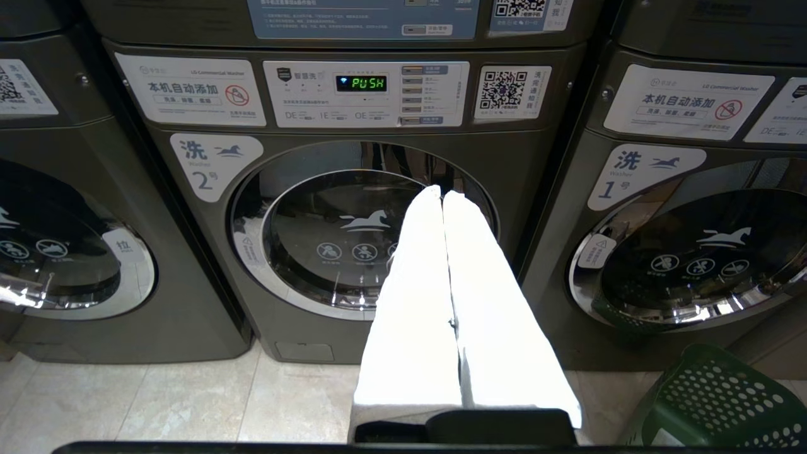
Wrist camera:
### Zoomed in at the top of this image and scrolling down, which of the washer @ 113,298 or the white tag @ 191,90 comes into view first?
The white tag.

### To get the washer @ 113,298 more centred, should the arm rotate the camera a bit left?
Yes.

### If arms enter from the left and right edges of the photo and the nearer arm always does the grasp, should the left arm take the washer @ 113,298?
Yes.

